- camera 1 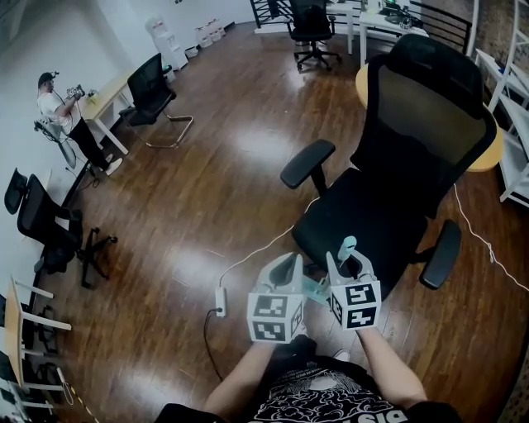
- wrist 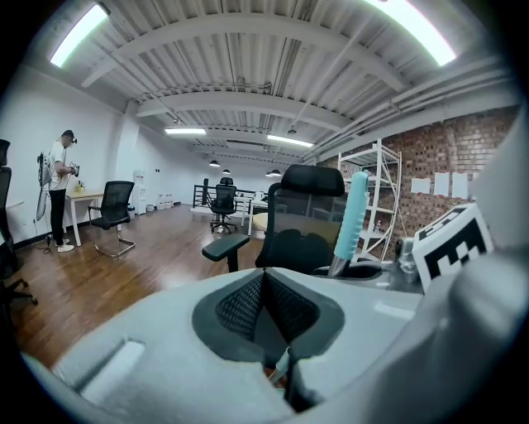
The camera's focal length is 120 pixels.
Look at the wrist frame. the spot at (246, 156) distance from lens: 505 centimeters
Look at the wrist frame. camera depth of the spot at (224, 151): 495 centimeters
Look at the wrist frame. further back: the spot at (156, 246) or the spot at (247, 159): the spot at (247, 159)
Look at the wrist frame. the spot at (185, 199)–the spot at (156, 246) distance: 420 centimeters
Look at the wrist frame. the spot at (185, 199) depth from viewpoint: 510 centimeters
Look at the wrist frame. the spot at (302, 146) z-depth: 393 centimeters
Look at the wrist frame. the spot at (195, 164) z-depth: 528 centimeters
